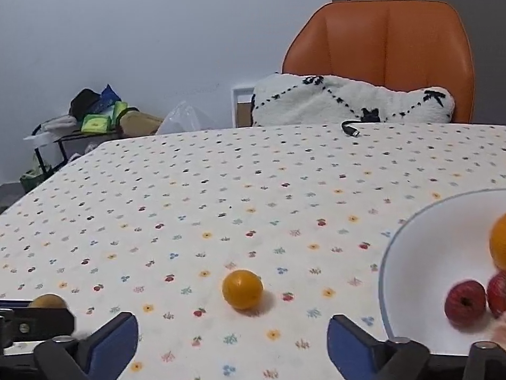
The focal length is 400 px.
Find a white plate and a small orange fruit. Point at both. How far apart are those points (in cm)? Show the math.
White plate: pixel (421, 246), depth ≈ 21.6 cm
Small orange fruit: pixel (241, 289), depth ≈ 23.5 cm
Difference across the image ≈ 10.9 cm
Depth difference = 23.5 - 21.6 = 1.9 cm
Straight-line distance = sqrt(difference across the image^2 + depth difference^2) = sqrt(10.9^2 + 1.9^2) = 11.1 cm
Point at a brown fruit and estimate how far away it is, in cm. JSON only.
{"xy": [48, 301], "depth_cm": 21.5}
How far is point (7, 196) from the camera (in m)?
2.548
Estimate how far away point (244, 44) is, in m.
1.628
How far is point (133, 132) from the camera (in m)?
1.803
